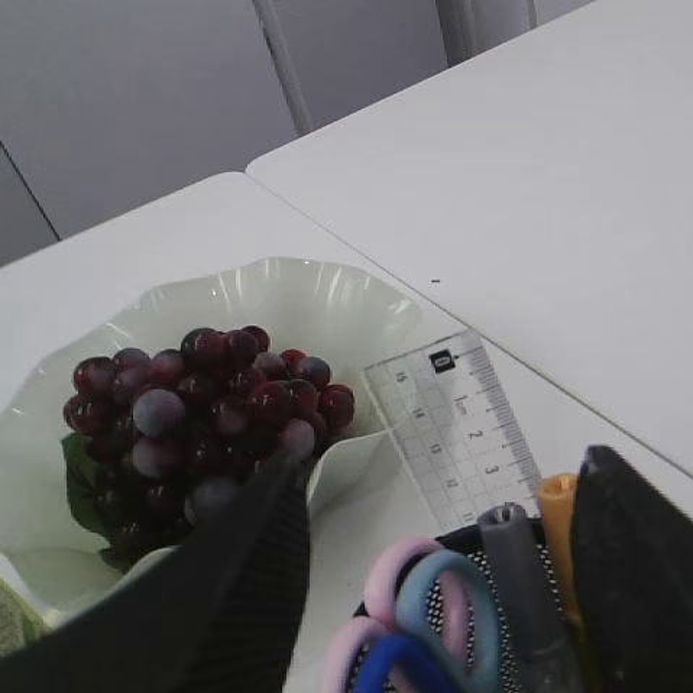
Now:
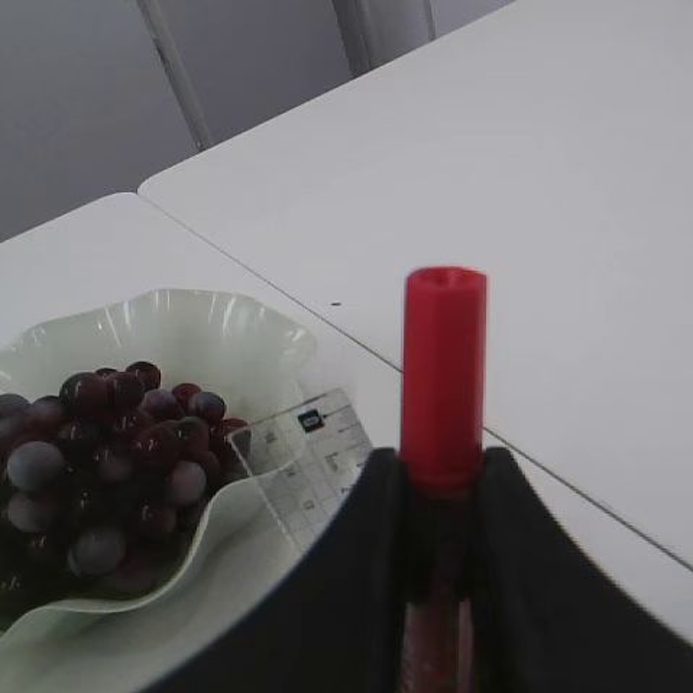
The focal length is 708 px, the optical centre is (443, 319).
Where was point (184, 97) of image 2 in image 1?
[287, 85]
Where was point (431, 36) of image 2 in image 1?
[532, 25]
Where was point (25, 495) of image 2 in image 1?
[149, 441]
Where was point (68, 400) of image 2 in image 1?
[188, 353]
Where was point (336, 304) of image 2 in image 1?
[435, 281]
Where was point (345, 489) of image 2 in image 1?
[473, 435]
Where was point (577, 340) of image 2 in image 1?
[691, 322]
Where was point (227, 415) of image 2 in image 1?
[333, 381]
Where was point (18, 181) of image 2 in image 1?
[132, 164]
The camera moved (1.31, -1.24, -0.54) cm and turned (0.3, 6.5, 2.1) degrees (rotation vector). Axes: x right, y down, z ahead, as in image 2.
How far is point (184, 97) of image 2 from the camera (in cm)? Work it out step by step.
Same point in image 1: (287, 85)
Lens distortion: small
With the camera's turn undone = (287, 85) rotated by (-0.3, -6.5, -2.1) degrees = (192, 89)
Disparity in x = 192 - 184 = 8 px, too small to triangulate
Estimated depth ≈ 117.7 cm
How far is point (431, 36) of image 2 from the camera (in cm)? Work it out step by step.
Same point in image 1: (532, 25)
Lens distortion: small
With the camera's turn undone = (532, 25) rotated by (-0.3, -6.5, -2.1) degrees = (440, 30)
Disparity in x = 440 - 431 = 9 px, too small to triangulate
Estimated depth ≈ 123.7 cm
